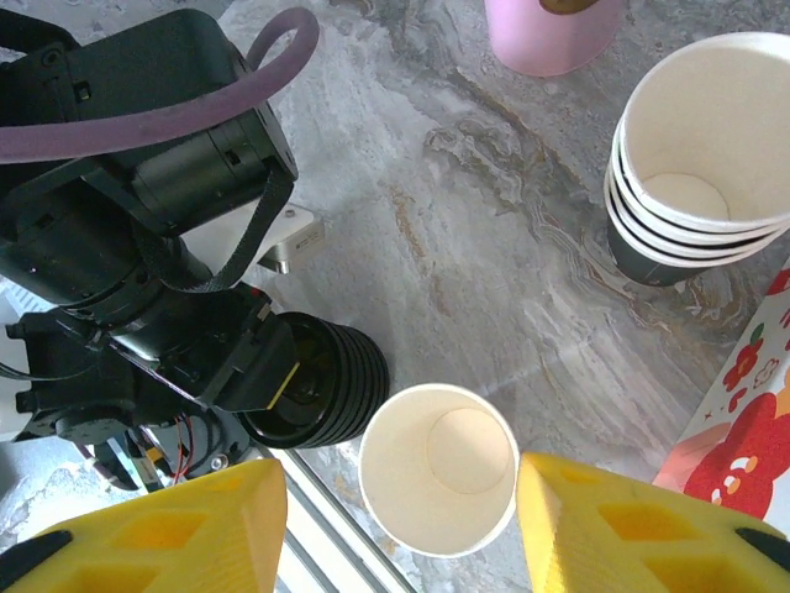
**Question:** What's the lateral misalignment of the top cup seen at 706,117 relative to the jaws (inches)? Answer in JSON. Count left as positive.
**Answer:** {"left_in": -6.3}

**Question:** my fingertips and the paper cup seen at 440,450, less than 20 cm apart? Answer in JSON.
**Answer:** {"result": false}

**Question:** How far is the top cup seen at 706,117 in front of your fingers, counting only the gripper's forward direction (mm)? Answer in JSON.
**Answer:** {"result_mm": 192}

